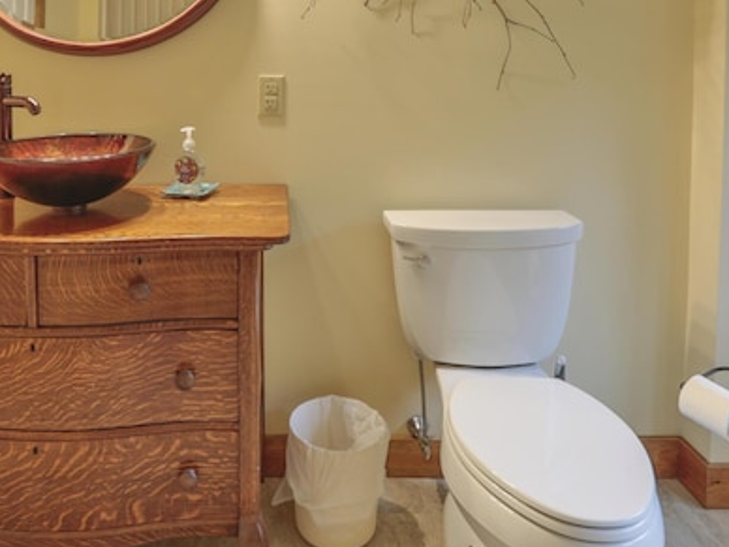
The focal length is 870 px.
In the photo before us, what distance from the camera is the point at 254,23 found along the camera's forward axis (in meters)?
2.18

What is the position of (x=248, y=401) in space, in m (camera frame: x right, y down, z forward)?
(-0.24, 0.26, 1.77)

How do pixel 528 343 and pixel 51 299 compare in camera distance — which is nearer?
pixel 51 299

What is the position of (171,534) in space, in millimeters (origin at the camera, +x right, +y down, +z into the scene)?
(-403, 545, 1810)

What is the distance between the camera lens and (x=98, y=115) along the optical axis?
2.20 meters

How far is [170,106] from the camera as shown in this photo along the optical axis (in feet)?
7.24

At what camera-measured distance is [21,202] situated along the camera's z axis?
78.6 inches

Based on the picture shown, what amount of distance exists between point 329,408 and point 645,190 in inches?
39.4

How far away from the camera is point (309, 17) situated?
2191mm

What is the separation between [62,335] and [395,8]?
1.16 metres

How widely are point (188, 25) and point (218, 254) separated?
0.75 metres

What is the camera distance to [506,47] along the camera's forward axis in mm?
2240

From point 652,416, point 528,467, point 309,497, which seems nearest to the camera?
point 528,467

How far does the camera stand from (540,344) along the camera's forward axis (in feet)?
6.85

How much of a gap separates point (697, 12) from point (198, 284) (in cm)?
145

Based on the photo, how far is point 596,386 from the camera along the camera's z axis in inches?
95.4

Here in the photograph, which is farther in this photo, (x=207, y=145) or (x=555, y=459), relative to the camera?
(x=207, y=145)

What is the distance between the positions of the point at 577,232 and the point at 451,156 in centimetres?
41

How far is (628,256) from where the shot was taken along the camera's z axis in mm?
2355

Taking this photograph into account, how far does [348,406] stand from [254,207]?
614mm

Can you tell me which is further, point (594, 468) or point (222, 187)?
point (222, 187)

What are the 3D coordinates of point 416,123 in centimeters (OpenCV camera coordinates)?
(13, -39, 226)

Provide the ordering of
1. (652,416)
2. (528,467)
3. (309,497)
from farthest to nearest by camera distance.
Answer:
(652,416)
(309,497)
(528,467)
